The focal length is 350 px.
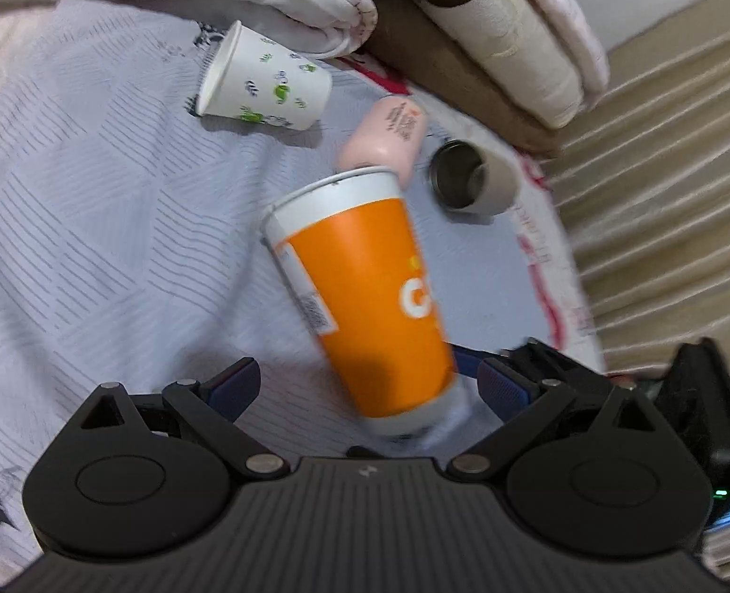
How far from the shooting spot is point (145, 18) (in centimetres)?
18.0

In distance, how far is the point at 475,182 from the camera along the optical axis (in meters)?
0.33

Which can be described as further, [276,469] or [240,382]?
[240,382]

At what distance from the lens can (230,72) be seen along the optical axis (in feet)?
0.55

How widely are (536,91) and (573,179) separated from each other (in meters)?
0.66

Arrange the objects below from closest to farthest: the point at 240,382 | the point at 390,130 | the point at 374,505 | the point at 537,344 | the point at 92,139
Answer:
the point at 374,505 < the point at 240,382 < the point at 92,139 < the point at 537,344 < the point at 390,130

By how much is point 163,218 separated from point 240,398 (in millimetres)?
113

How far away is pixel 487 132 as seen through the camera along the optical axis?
0.63 metres

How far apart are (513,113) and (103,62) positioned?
699 millimetres

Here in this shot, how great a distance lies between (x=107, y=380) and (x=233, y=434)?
0.10 m

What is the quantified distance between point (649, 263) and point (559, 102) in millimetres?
586

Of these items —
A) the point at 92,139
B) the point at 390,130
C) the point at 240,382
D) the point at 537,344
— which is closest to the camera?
the point at 240,382

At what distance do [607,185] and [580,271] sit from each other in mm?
327

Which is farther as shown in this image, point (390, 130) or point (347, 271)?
point (390, 130)

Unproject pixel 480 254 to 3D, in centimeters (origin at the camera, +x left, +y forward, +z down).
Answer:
(-13.3, 39.0, -4.8)

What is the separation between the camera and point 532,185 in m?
0.73

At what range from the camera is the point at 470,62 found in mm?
478

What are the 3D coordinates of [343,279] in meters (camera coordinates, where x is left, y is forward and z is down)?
(0.010, 0.160, -0.008)

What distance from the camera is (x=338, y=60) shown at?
1.142 feet

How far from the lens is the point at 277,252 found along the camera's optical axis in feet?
0.58

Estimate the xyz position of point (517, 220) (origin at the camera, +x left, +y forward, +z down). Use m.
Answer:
(-0.280, 0.594, -0.137)

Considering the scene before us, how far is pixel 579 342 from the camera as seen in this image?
2.078 feet

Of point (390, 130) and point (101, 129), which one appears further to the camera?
point (390, 130)
